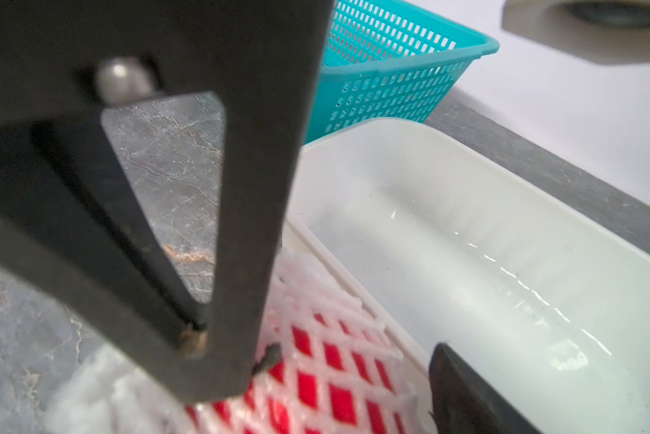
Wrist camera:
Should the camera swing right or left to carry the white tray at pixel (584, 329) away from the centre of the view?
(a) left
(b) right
a
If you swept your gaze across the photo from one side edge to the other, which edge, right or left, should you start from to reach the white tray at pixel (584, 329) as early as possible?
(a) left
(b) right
b
